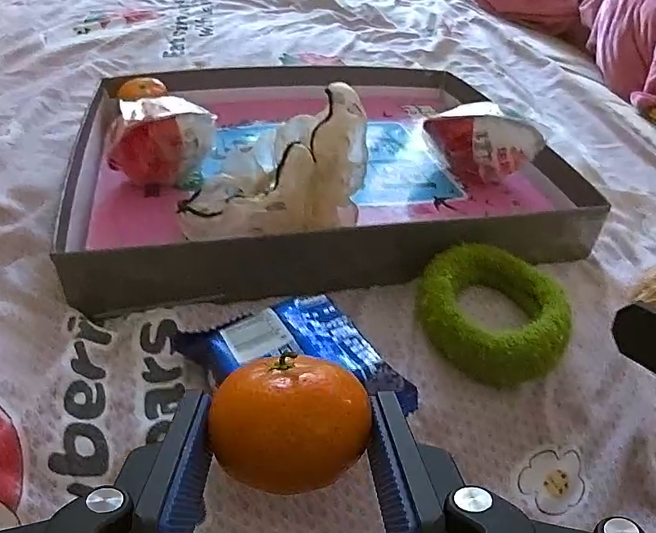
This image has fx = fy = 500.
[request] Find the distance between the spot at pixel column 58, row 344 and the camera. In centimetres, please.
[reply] Looks like 18.2 centimetres.
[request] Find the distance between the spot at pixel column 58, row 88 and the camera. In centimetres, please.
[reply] Looks like 37.3 centimetres.
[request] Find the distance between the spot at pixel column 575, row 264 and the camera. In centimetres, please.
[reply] Looks like 27.5 centimetres.
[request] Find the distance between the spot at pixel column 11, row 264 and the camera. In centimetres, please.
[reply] Looks like 22.2 centimetres.
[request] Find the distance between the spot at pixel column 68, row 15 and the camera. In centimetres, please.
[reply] Looks like 54.4 centimetres.
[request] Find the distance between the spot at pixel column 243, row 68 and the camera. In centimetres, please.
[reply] Looks like 37.9 centimetres.
